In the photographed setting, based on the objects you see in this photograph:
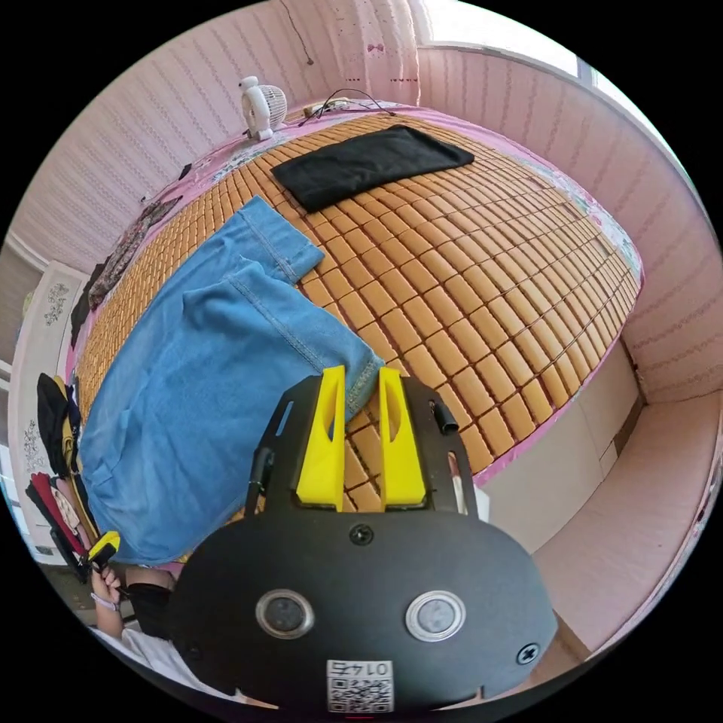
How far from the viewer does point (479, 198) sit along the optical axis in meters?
0.205

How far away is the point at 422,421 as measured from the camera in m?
0.081

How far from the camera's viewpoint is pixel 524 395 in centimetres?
14.6

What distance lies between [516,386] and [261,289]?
25.3 cm

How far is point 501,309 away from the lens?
16.5 centimetres

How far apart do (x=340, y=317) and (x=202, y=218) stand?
0.462 meters

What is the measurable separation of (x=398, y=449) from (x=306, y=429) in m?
0.036

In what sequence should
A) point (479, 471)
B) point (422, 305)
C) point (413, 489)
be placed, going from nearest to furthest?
1. point (413, 489)
2. point (479, 471)
3. point (422, 305)

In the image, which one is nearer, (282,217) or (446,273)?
(446,273)

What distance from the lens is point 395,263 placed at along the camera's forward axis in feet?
0.639

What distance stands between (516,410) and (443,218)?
21.7 centimetres

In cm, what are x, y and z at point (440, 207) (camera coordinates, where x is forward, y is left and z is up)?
(20.4, -9.6, 19.6)

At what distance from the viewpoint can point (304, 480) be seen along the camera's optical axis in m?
0.062

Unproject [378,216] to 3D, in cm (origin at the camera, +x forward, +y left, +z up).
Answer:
(21.4, -1.9, 18.1)

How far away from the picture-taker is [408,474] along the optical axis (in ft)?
0.207

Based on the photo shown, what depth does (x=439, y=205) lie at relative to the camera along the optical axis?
0.205 meters

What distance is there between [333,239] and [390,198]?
0.099 meters

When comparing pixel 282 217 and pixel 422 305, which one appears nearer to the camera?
pixel 422 305

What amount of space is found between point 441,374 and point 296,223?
26.2 centimetres

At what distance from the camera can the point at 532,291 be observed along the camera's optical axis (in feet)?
0.536

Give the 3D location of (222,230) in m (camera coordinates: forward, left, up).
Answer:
(0.251, 0.223, 0.219)

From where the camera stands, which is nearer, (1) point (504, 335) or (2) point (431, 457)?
(2) point (431, 457)

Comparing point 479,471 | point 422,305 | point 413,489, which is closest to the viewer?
point 413,489
